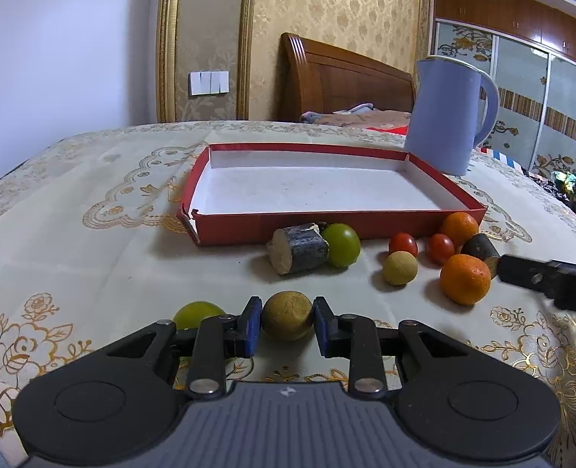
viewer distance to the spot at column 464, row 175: 49.3 cm.
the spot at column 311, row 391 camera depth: 5.9 cm.
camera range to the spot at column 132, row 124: 86.0 cm.
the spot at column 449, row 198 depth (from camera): 33.6 cm.
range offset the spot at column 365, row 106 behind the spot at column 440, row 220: 134.5 cm.
